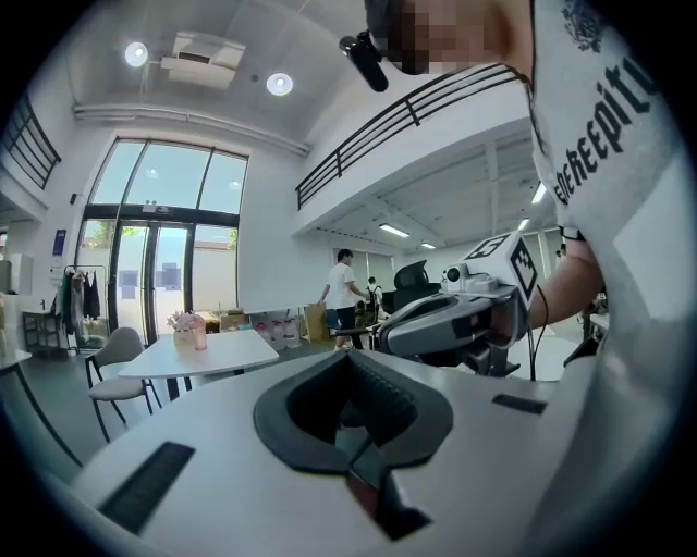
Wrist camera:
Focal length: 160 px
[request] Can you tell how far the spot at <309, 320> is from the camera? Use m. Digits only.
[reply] 3.697
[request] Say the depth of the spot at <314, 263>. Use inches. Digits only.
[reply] 164.3
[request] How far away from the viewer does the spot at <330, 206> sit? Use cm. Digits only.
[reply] 270.2
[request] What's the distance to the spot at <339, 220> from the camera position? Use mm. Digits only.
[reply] 3883
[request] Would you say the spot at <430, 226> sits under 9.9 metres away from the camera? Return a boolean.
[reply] true
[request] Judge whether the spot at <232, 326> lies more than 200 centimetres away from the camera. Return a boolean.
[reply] true
